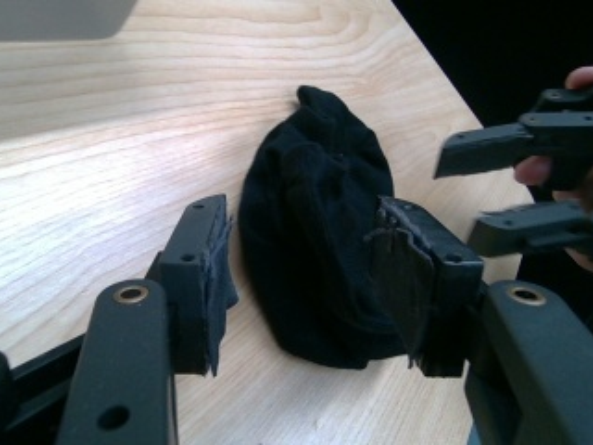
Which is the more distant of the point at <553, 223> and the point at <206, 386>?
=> the point at <553, 223>
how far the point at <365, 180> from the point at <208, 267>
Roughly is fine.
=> 15 cm
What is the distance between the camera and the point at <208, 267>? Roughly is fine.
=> 8 cm
